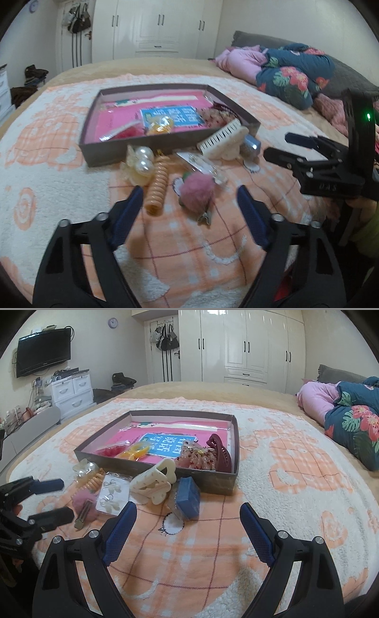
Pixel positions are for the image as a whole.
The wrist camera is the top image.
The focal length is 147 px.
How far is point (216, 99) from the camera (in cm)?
36.6
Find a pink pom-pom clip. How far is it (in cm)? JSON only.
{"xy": [198, 190], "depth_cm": 12.7}
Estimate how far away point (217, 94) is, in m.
0.364
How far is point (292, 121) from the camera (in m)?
0.395
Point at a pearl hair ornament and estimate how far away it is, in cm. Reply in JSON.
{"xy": [142, 160], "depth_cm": 14.2}
